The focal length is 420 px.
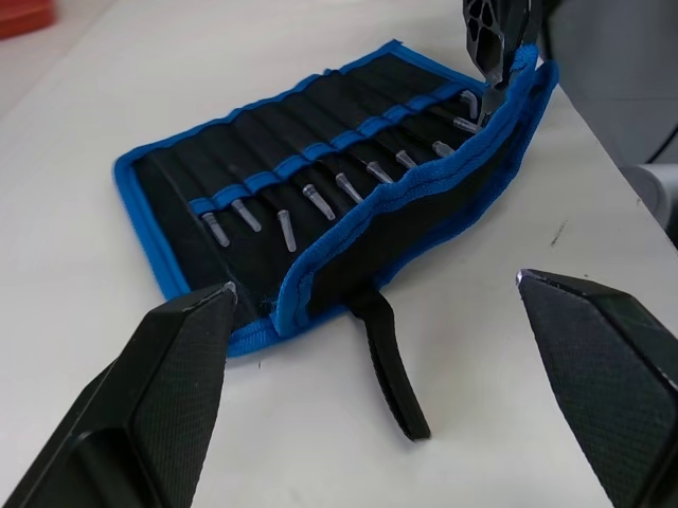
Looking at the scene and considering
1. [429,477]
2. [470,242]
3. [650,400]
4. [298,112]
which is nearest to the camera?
[650,400]

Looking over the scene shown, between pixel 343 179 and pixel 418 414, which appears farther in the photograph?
pixel 343 179

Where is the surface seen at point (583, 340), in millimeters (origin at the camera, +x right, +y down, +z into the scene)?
(45, 16, 76)

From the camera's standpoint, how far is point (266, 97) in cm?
27.9

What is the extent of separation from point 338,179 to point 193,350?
0.499ft

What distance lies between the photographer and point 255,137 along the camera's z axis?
0.249 m

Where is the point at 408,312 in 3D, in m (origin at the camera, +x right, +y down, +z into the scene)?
(0.027, 0.024, 0.168)

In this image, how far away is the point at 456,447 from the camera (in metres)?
0.132

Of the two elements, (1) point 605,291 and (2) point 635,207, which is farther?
(2) point 635,207

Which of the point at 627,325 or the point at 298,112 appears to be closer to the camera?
the point at 627,325

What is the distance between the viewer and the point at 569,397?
0.080 meters

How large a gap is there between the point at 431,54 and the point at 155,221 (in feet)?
0.703

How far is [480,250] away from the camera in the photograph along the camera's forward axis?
186mm

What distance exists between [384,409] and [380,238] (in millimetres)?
61

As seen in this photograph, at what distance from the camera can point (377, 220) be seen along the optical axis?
15.1 cm

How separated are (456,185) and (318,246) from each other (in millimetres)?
60

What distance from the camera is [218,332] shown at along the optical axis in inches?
3.49

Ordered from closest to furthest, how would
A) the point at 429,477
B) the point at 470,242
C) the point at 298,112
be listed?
1. the point at 429,477
2. the point at 470,242
3. the point at 298,112

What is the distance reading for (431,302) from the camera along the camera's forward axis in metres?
0.170

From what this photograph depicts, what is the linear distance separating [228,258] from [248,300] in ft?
0.087

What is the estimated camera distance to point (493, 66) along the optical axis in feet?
0.618

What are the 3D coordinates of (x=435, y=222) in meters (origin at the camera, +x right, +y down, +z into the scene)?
(0.039, -0.012, 0.170)

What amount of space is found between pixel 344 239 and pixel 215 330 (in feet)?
0.234
